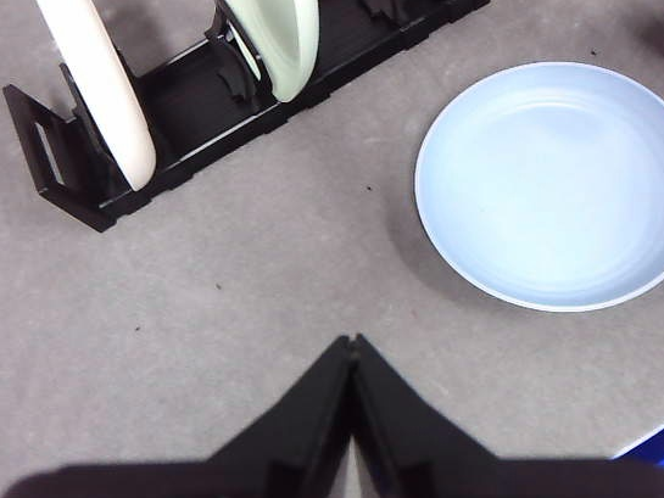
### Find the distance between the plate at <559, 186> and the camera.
About 16.4 inches

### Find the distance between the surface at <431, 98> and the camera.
About 18.5 inches

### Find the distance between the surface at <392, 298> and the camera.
About 16.4 inches

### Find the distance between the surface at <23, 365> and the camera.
About 18.1 inches

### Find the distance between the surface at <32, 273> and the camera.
About 19.3 inches

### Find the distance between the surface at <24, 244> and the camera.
About 19.8 inches

